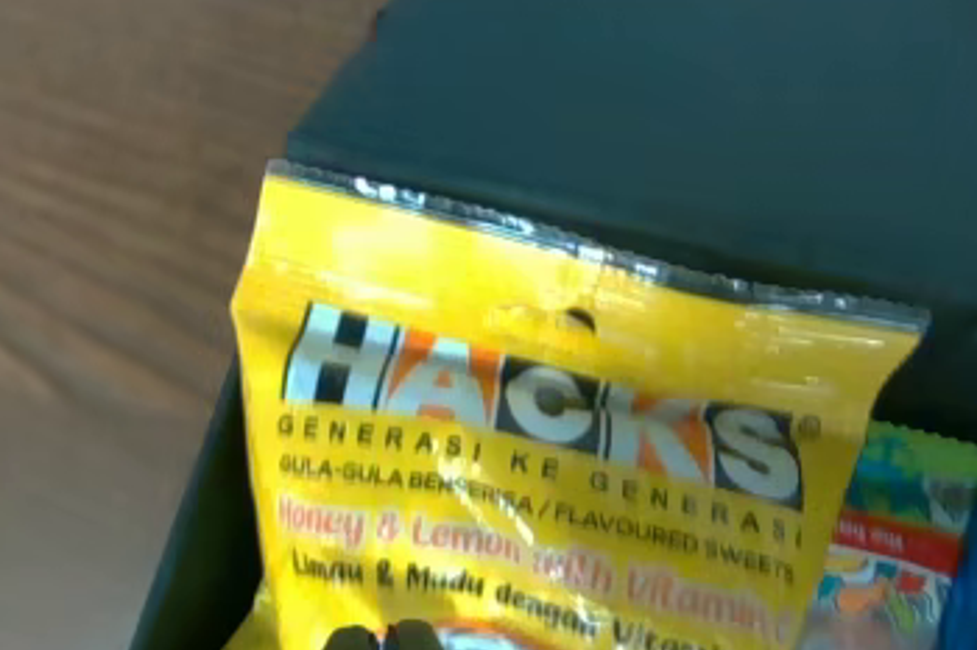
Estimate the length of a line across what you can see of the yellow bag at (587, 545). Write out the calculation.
True span ~ 9.3 cm
Edges: (251, 466), (808, 598)
Apparent span = sqrt((808 - 251)**2 + (598 - 466)**2) = 572 px
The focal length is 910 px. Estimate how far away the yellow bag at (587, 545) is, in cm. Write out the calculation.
Depth = focal length * true span / apparent span = 910 * 9.3 / 572 = 14.8 cm
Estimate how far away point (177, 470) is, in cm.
25.5
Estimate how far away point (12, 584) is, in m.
0.26
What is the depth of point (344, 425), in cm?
15.2
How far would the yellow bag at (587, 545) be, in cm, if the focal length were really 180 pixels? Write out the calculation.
Depth = focal length * true span / apparent span = 180 * 9.3 / 572 = 2.9 cm
